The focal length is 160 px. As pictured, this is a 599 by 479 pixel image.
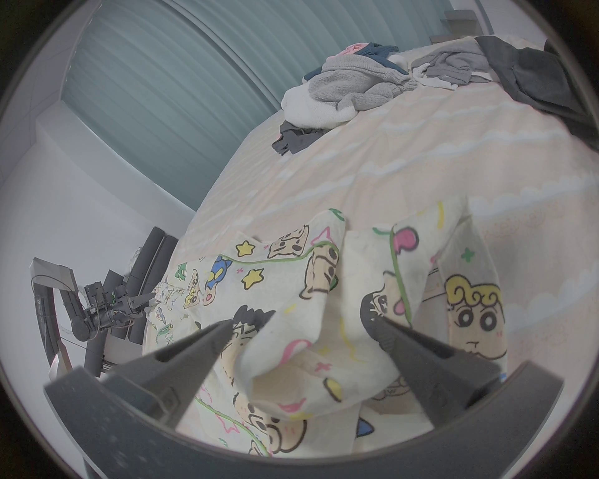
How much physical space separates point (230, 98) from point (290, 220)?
139.8 centimetres

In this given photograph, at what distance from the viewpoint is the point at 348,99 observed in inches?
8.67

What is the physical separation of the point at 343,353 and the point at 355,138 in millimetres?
252

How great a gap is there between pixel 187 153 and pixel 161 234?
0.918m

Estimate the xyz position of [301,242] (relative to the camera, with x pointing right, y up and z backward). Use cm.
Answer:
(0.2, -0.2, -14.1)

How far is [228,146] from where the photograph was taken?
128.1cm

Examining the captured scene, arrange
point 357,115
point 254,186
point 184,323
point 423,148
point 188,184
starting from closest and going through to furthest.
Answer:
point 423,148, point 184,323, point 357,115, point 254,186, point 188,184

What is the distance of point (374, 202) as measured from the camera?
13.1 centimetres

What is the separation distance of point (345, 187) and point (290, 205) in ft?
0.234

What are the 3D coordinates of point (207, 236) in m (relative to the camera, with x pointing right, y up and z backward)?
(-0.212, 0.007, -0.342)

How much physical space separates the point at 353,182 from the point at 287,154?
0.214m

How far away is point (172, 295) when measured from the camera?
0.265 meters

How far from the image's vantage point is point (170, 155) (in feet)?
4.129

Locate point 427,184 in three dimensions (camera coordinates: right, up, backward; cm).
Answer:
(10.8, 4.7, -11.0)

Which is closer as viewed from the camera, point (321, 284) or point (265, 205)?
point (321, 284)

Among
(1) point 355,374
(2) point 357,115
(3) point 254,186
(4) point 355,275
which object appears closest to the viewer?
(1) point 355,374

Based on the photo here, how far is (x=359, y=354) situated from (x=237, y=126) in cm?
156.3

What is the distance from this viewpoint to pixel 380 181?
5.49 inches

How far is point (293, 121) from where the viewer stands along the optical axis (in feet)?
0.906

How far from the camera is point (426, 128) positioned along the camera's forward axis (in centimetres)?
13.8

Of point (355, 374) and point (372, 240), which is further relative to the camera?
point (372, 240)

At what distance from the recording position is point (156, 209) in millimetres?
1451

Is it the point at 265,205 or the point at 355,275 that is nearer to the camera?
the point at 355,275
